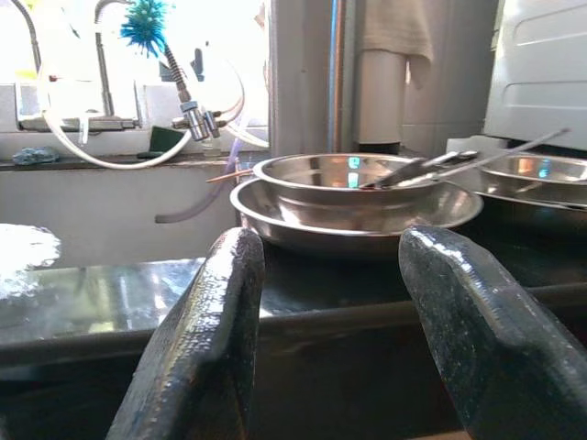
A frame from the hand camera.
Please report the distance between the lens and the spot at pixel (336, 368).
Approx. 8 in.
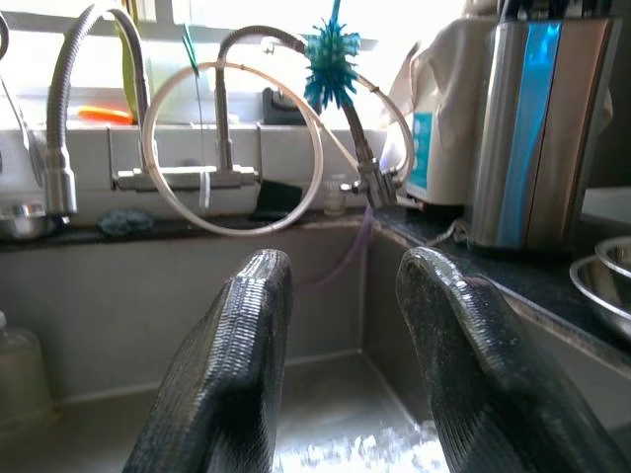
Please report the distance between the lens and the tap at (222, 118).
Approx. 20 in.
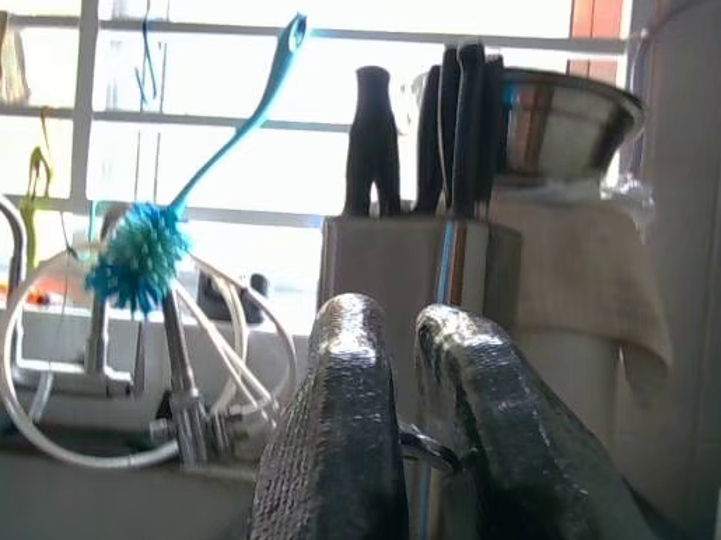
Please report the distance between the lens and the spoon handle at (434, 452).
Approx. 3 in.
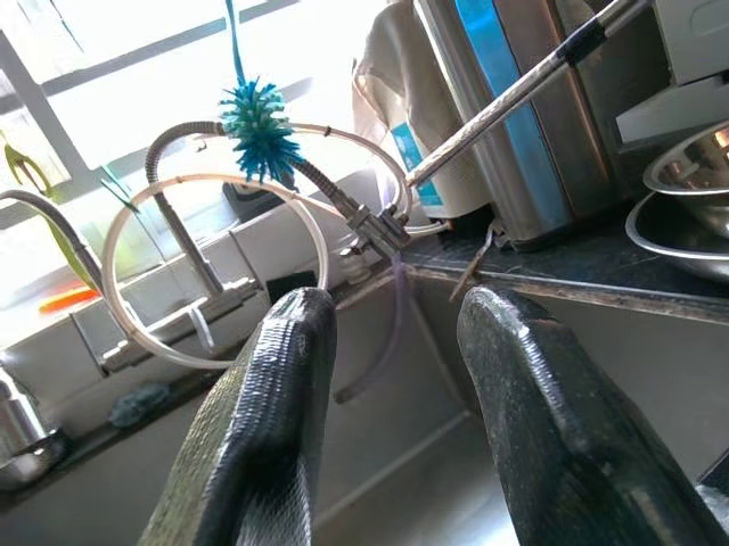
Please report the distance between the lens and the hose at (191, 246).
Approx. 20 in.
